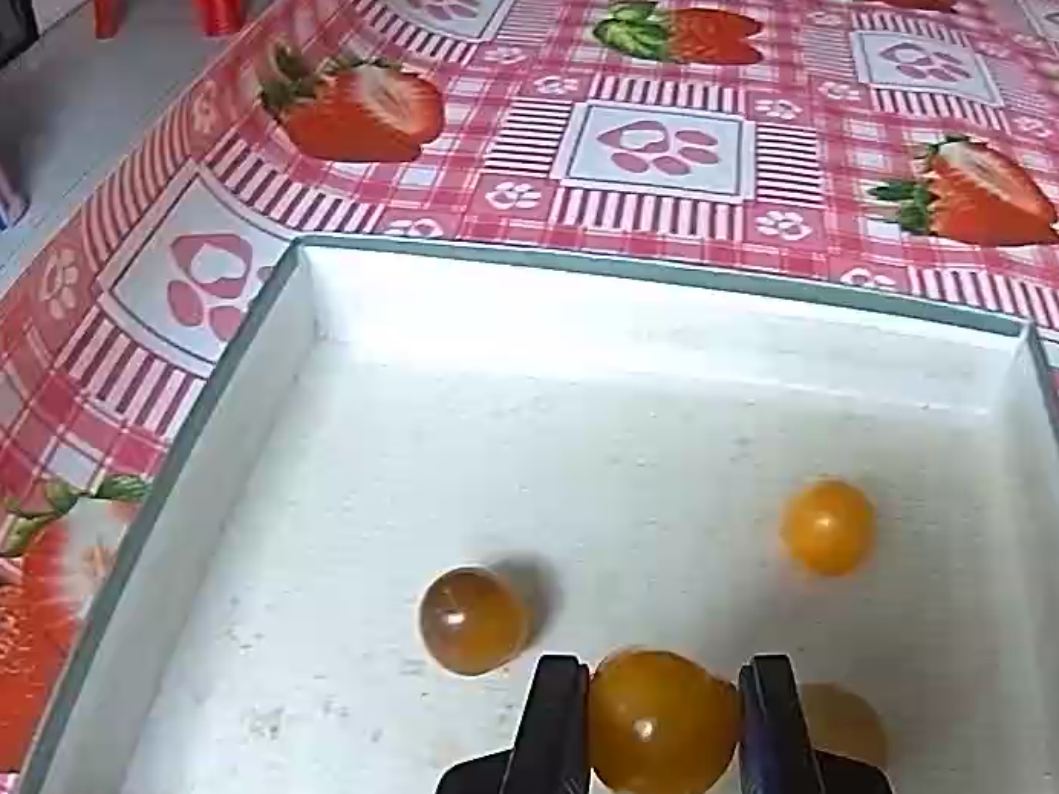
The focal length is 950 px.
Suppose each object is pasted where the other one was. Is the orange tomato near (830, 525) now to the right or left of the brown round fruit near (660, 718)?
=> left
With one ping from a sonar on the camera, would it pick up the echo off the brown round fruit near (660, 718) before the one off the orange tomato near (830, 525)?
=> yes
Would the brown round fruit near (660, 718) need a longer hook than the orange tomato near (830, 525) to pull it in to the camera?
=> no
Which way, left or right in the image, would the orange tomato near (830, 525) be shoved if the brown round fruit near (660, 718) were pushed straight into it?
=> right
